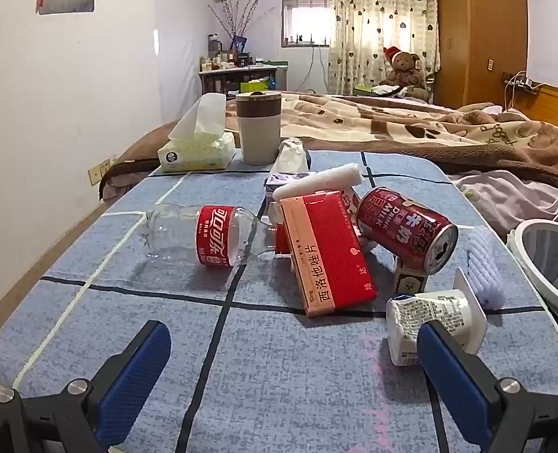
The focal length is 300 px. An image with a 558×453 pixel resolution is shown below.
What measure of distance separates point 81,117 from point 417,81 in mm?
2597

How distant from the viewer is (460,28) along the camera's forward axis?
1557 mm

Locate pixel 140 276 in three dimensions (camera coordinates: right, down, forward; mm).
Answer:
(-145, 51, 284)

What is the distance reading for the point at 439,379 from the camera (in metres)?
0.082

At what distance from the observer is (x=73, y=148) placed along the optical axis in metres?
1.162

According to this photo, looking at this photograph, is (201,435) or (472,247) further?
(472,247)

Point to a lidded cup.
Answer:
(259,128)

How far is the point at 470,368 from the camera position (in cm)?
6.8

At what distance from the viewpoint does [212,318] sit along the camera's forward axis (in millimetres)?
235

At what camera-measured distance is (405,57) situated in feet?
7.238

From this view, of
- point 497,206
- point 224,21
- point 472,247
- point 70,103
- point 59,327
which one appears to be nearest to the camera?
point 59,327

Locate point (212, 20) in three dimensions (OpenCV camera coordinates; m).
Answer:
(-0.664, -1.978, 2.310)

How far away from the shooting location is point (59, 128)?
1.044m

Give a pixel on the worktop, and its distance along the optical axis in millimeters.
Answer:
(298,381), 182 millimeters

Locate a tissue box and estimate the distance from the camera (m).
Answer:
(196,149), 0.520 m

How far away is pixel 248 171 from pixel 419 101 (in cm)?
223.2

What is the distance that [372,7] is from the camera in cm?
207.6

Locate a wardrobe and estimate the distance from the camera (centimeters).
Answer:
(481, 19), 135.4 centimeters

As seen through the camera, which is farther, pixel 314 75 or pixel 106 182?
pixel 314 75

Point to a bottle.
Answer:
[200,237]

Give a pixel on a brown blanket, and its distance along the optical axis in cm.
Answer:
(444, 133), 94.3 cm

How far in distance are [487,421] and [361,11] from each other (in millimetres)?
2975

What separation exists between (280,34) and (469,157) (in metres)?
2.474
